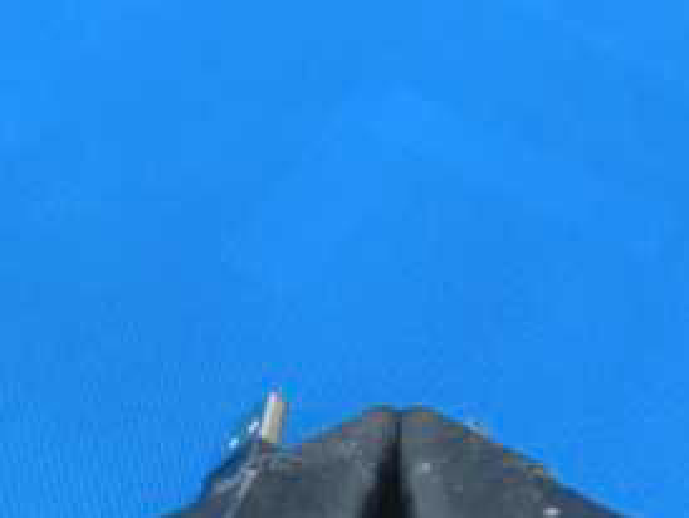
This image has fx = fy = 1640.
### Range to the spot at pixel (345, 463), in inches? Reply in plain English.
In camera coordinates, the spot at pixel (345, 463) has a depth of 5.1 in.

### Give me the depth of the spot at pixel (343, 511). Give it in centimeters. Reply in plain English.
Measured from the camera, the spot at pixel (343, 511) is 11.8 cm away.

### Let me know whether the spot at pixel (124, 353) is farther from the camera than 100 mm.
yes

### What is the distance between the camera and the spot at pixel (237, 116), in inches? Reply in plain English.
The distance from the camera to the spot at pixel (237, 116) is 13.4 in.

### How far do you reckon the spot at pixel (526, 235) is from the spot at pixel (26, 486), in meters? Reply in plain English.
Between the spot at pixel (526, 235) and the spot at pixel (26, 486), the distance is 0.116 m.

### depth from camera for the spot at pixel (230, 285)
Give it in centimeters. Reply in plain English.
The distance between the lens and the spot at pixel (230, 285) is 30.7 cm.

